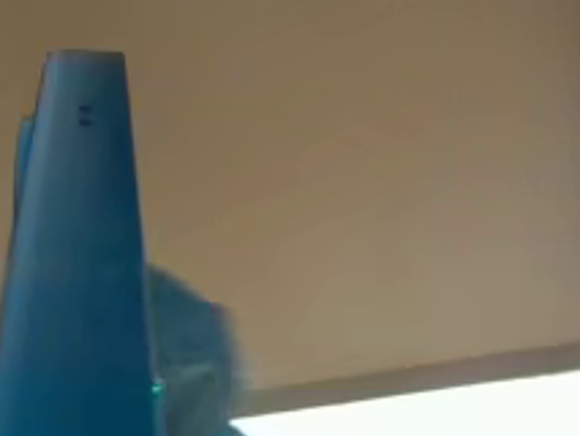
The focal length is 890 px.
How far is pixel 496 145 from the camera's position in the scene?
99.0 centimetres

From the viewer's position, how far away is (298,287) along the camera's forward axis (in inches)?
40.44

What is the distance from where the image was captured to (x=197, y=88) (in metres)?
0.92

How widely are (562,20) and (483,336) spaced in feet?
1.18

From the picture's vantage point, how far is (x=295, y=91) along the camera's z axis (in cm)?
93.7

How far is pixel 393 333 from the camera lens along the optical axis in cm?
106.8

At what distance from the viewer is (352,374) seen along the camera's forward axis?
1.08 m

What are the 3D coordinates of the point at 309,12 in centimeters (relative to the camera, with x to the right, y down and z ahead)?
(1.4, -20.4, 90.8)

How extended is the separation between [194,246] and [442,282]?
0.28 metres

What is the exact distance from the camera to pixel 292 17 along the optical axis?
909 mm

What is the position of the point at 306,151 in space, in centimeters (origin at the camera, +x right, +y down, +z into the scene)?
(1.2, -7.0, 96.4)

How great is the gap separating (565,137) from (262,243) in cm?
32.6

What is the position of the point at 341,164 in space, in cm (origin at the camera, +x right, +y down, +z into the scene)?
(4.9, -5.6, 97.5)

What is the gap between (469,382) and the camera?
1.10 metres

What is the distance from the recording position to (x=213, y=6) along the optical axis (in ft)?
2.93

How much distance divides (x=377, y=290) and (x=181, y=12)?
0.38 meters
